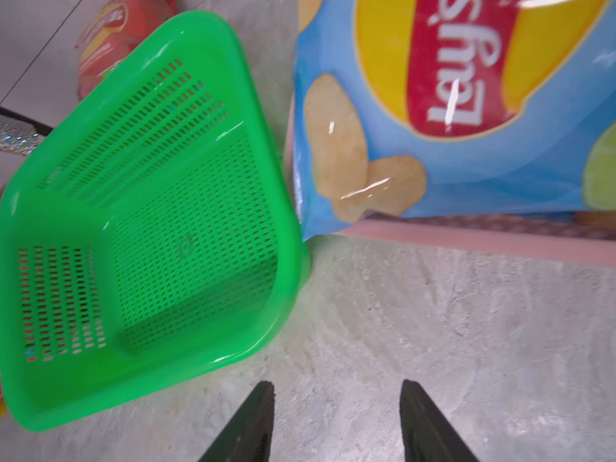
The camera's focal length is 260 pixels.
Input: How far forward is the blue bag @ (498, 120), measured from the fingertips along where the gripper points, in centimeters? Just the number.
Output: 4.5
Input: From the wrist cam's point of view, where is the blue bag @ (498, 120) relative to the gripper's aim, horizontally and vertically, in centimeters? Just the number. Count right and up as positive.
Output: [+6.0, +8.3]
